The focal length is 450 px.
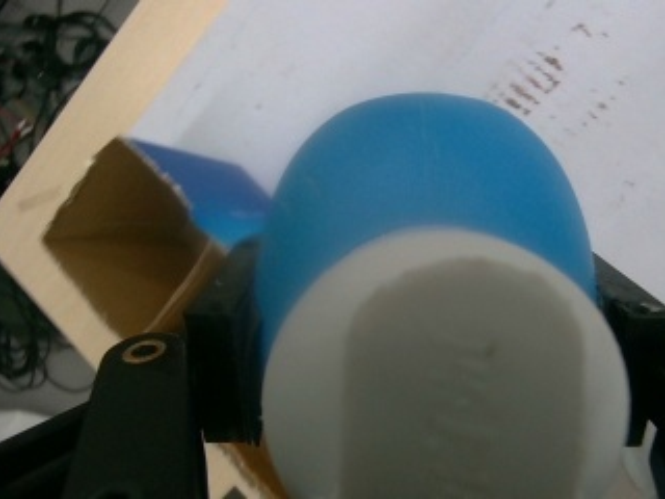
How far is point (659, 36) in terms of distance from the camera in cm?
34.2

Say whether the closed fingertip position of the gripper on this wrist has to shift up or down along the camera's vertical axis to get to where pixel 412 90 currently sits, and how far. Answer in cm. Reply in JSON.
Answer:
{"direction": "up", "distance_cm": 14.9}

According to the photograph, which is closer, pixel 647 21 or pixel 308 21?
pixel 647 21

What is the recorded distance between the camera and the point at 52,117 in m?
1.316

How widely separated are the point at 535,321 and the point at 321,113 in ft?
1.291

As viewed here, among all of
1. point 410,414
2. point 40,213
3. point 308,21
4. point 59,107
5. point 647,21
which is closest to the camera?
point 410,414

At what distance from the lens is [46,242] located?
32.3 cm

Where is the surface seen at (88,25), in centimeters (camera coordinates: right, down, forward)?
(-66.5, -61.1, 127.1)

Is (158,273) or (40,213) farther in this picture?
(40,213)

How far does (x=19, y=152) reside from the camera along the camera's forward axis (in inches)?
54.01

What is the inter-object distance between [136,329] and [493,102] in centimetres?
33.6

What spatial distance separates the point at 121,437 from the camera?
5.8 centimetres

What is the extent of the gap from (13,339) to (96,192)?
1432mm

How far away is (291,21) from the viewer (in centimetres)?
42.3

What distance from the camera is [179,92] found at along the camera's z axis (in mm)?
462

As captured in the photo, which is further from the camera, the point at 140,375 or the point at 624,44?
the point at 624,44

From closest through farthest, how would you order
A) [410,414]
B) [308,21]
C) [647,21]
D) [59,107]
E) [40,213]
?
1. [410,414]
2. [647,21]
3. [308,21]
4. [40,213]
5. [59,107]

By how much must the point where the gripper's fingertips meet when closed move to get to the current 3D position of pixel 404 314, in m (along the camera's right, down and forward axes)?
(-0.008, 0.001, -0.055)

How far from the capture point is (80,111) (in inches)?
20.48

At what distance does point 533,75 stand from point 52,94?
1.380 m

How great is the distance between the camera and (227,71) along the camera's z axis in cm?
44.5

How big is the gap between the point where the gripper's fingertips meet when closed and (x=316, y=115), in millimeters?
341

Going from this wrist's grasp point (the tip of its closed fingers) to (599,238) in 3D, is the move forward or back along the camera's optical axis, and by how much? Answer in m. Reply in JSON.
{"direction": "forward", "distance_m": 0.254}

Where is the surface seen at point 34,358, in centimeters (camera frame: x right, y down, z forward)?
(-91.9, 33.8, 144.8)

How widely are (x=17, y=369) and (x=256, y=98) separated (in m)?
1.470

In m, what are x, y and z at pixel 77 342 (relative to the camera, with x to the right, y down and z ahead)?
(-0.302, 0.110, 0.555)

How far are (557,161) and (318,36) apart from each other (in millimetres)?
242
